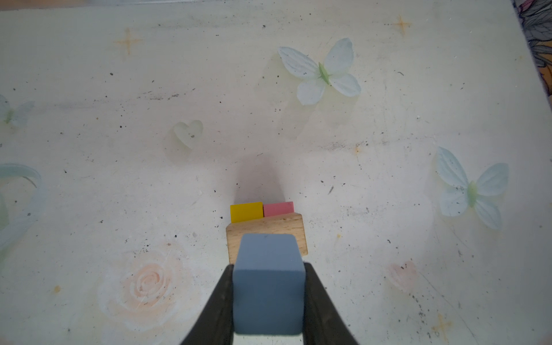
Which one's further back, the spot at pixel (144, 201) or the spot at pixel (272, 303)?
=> the spot at pixel (144, 201)
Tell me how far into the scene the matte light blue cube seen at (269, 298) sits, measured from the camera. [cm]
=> around 8 cm
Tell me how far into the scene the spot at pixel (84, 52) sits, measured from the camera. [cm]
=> around 24 cm
